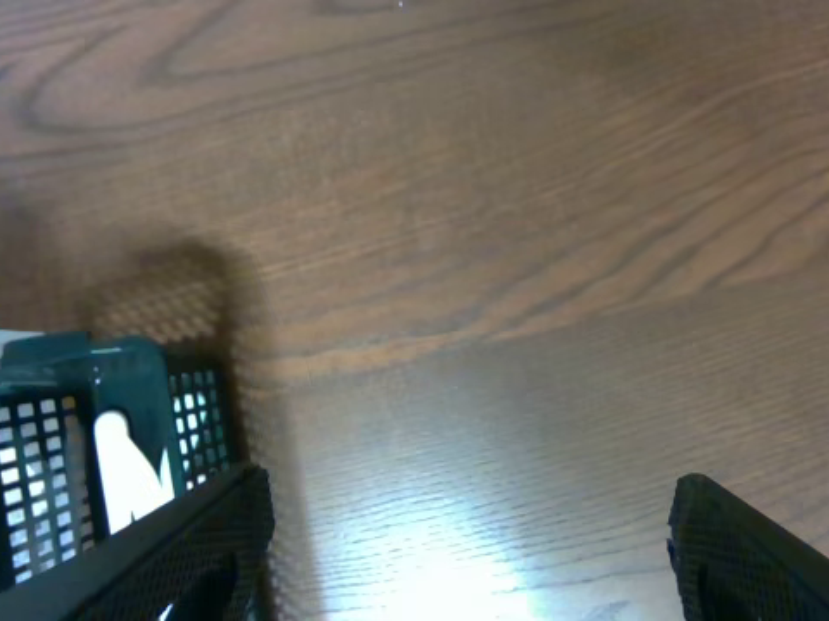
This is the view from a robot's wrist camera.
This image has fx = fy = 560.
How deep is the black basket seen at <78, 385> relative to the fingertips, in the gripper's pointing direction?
25.3 centimetres from the fingertips.

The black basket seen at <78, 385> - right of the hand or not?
no

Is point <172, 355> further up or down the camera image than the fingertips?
Point <172, 355> is further up in the camera image.

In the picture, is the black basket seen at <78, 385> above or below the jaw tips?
The black basket seen at <78, 385> appears above the jaw tips in the picture.

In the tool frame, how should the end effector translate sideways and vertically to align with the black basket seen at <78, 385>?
Go 27.0 centimetres left and 13.7 centimetres down.

